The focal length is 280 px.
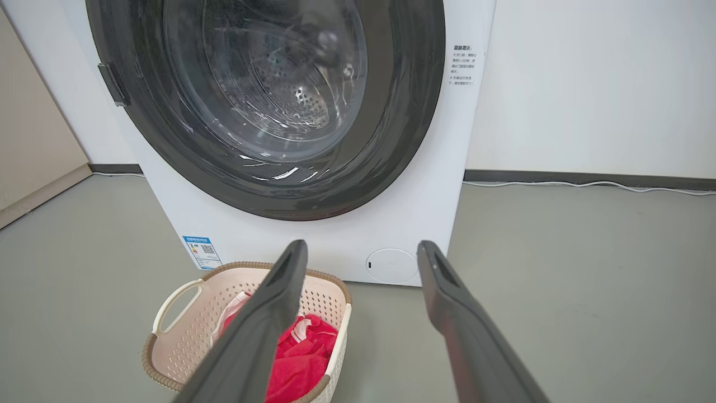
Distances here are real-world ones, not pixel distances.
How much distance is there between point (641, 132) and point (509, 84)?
0.39 meters

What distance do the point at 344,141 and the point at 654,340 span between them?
589 mm

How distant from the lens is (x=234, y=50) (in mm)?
392

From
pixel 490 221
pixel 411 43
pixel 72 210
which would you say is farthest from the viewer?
pixel 72 210

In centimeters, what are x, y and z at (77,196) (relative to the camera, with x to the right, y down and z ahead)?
(-118.8, -12.7, 115.1)

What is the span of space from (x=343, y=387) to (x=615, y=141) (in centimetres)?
95.2

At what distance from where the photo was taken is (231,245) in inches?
23.31

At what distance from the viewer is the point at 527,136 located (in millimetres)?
800

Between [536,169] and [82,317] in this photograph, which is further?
[536,169]

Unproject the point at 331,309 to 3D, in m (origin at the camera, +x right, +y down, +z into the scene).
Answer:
(-0.043, 0.144, 0.477)

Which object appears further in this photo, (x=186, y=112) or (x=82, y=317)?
(x=82, y=317)

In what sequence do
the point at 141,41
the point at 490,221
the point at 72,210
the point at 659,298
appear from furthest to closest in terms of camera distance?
the point at 72,210 > the point at 490,221 > the point at 659,298 > the point at 141,41

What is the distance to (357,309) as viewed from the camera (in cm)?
55.7

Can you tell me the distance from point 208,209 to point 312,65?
334 mm

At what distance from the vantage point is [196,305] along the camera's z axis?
47.8cm

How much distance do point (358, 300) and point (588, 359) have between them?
392mm

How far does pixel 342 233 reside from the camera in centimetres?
51.1

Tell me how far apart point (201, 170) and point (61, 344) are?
50.2cm

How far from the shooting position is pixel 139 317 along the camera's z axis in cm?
60.2

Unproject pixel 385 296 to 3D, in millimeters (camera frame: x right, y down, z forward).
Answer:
(58, 146, 577)

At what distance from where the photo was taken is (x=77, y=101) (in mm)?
1020

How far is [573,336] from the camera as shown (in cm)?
45.6

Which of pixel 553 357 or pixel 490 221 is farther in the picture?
pixel 490 221
